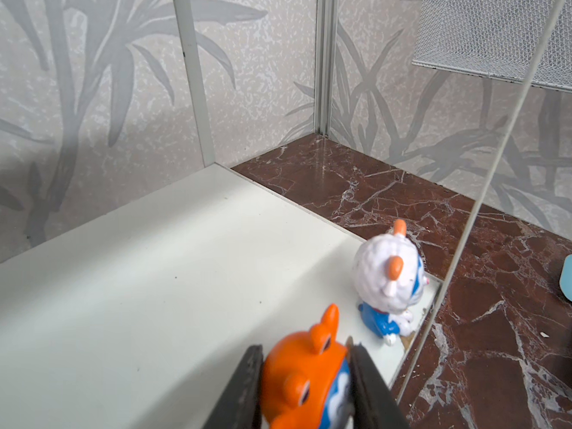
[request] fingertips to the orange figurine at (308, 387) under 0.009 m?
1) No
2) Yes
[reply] 1
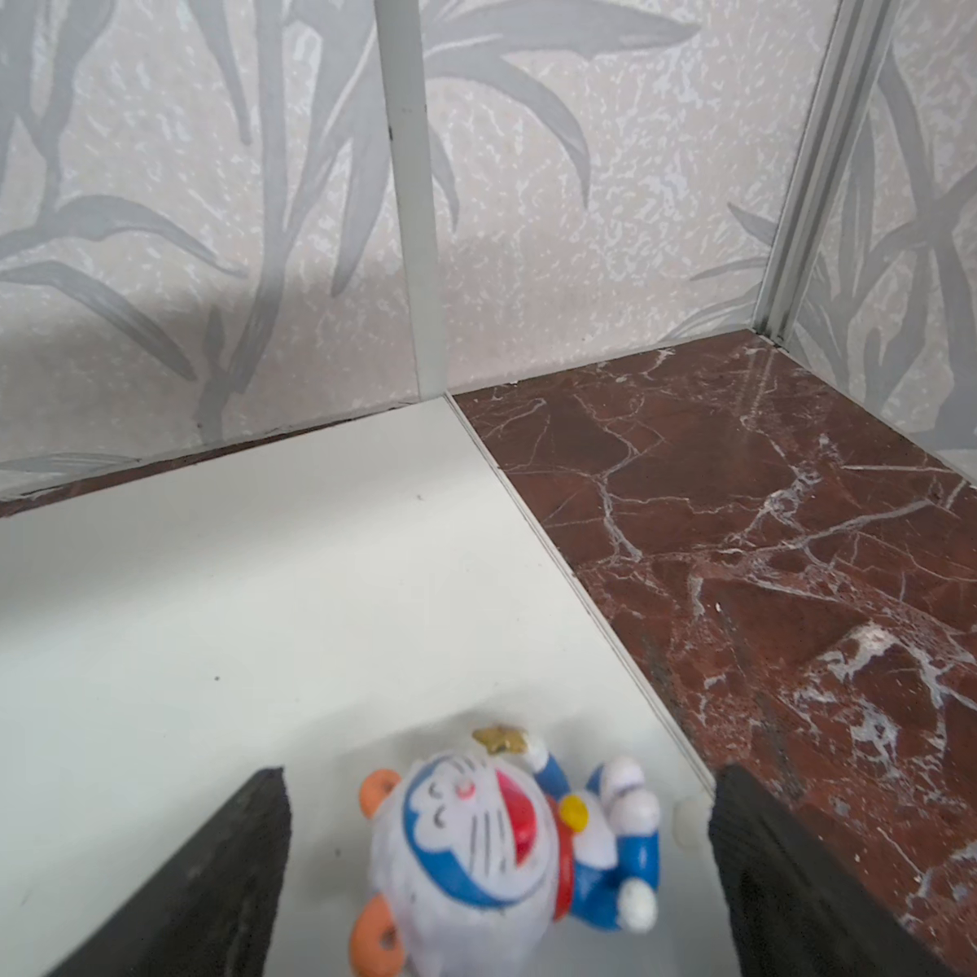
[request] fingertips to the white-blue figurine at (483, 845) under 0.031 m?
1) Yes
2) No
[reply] 1
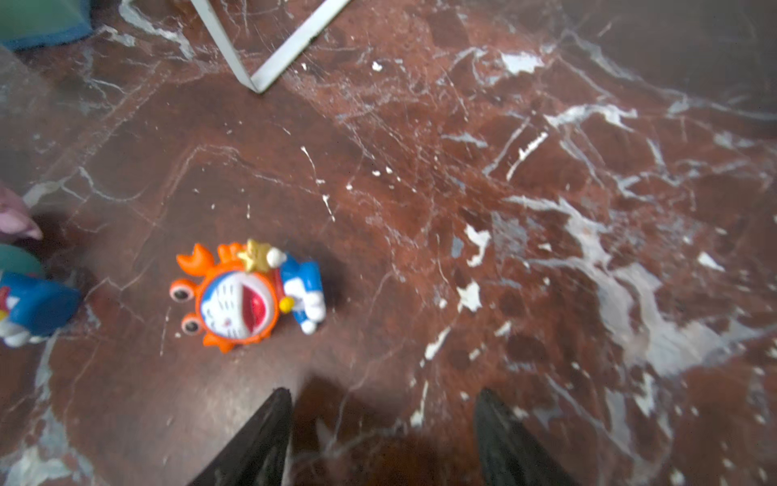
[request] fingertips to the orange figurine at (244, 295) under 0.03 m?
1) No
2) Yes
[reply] 1
